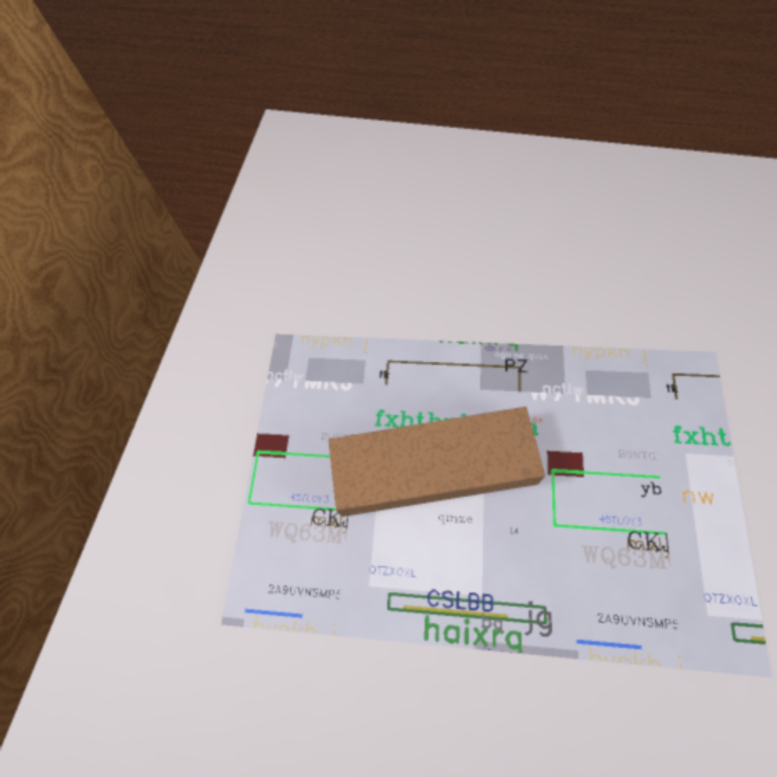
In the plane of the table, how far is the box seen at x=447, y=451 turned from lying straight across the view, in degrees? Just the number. 9
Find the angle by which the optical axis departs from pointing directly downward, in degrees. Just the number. 23
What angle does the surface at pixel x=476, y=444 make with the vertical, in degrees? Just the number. 90
